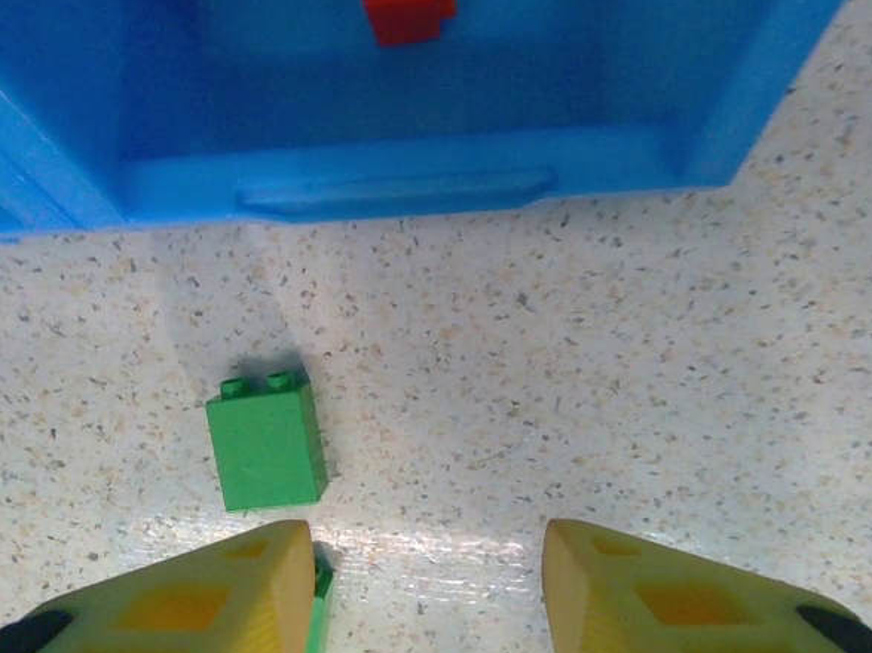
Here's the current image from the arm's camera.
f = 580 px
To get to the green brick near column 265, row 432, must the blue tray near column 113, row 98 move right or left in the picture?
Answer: Right.
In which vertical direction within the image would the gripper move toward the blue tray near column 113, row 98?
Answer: Up.
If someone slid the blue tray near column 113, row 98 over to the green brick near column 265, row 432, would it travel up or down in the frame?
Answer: Down.
